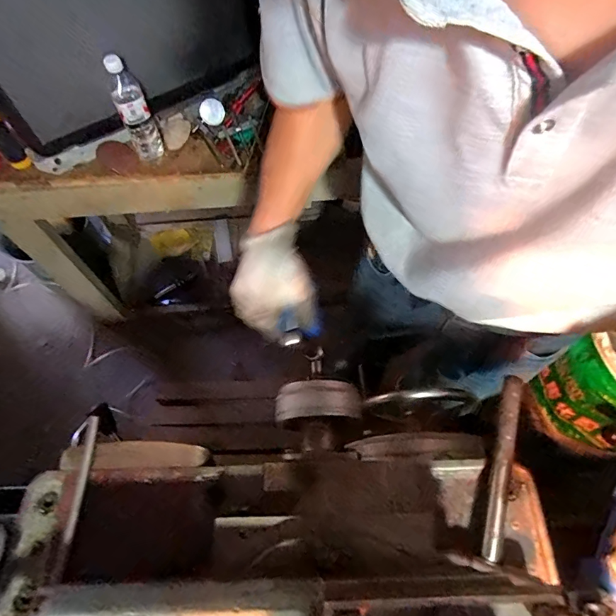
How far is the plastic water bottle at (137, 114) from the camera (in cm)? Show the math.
Endpoints: (111, 53), (155, 162)
True size ≈ 25.8 cm
Size in pixels = √((155 - 111)² + (162 - 53)²) = 118 px
Focal length ≈ 400 px
Depth = focal length · true size / size in pixels = 400 · 25.8 / 118 = 87.5 cm
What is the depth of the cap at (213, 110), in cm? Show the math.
Endpoints: (212, 97), (212, 126)
True size ≈ 7.0 cm
Size in pixels = 126 - 97 = 29 px
Depth = focal length · true size / size in pixels = 400 · 7.0 / 29 = 96.6 cm
